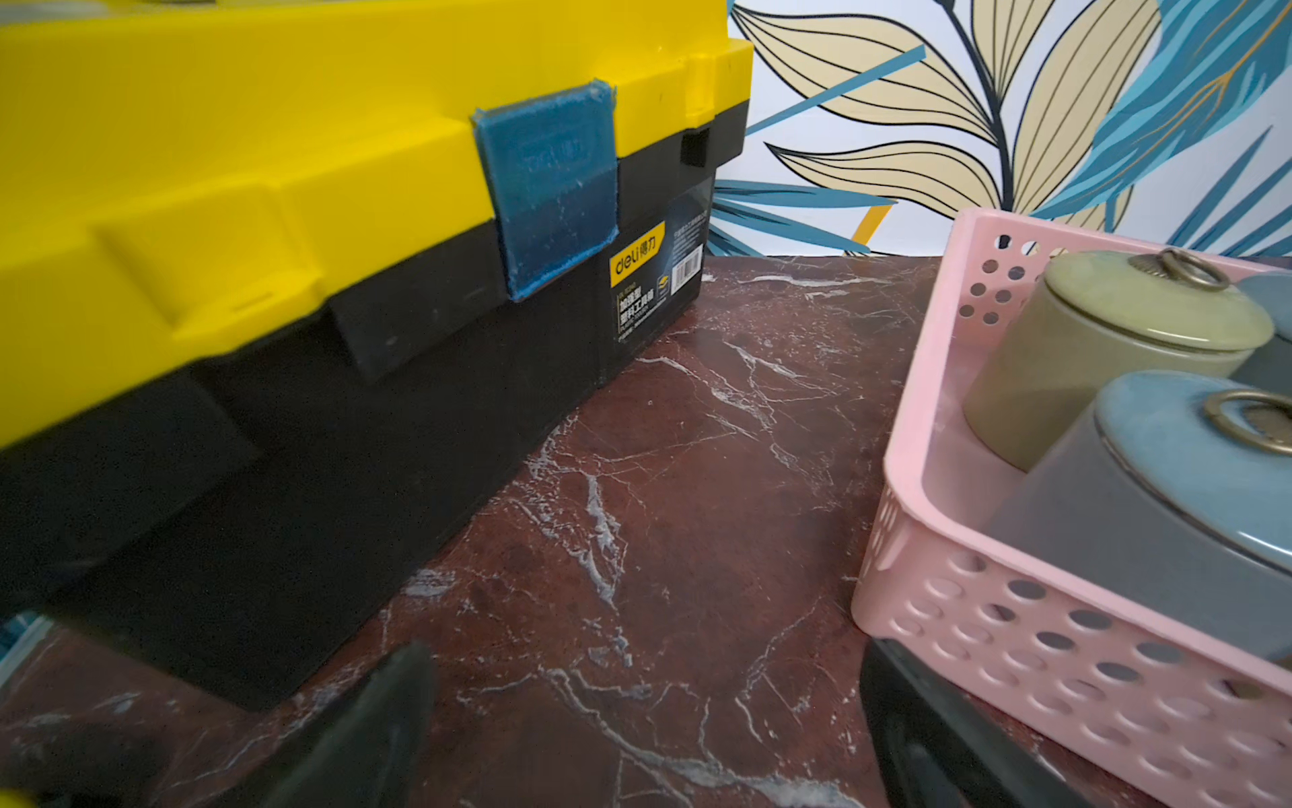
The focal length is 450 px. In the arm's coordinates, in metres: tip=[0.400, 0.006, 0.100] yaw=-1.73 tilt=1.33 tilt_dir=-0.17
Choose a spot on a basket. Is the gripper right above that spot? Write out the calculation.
Basket: at (1155, 699)
Spot straight below the gripper: (636, 773)
Error right in the picture ≈ 0.146 m
Error up in the picture ≈ 0.006 m
Picture right, in the arm's axes = (cos(yaw), sin(yaw)) = (cos(-1.73), sin(-1.73)) = (-0.159, -0.987)
Picture up, in the arm's axes = (-sin(yaw), cos(yaw)) = (0.987, -0.159)
Move = error right * picture right + error up * picture up = 0.146 * (-0.159, -0.987) + 0.006 * (0.987, -0.159) = (-0.017, -0.145) m
Goal = tip + move = (0.400, 0.006) + (-0.017, -0.145) = (0.383, -0.139) m
Distance to move = sqrt((-0.017)^2 + (-0.145)^2) = 0.146 m
Lined up (within 0.02 m)? 0.146 >= 0.02, so no
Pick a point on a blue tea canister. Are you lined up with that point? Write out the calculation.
Blue tea canister: at (1151, 503)
Spot straight below the gripper: (636, 773)
Error right in the picture ≈ 0.152 m
Error up in the picture ≈ 0.045 m
Picture right, in the arm's axes = (cos(yaw), sin(yaw)) = (cos(-1.73), sin(-1.73)) = (-0.159, -0.987)
Picture up, in the arm's axes = (-sin(yaw), cos(yaw)) = (0.987, -0.159)
Move = error right * picture right + error up * picture up = 0.152 * (-0.159, -0.987) + 0.045 * (0.987, -0.159) = (0.020, -0.157) m
Goal = tip + move = (0.400, 0.006) + (0.020, -0.157) = (0.420, -0.151) m
Distance to move = sqrt(0.020^2 + (-0.157)^2) = 0.158 m
Lined up (within 0.02 m)? 0.158 >= 0.02, so no
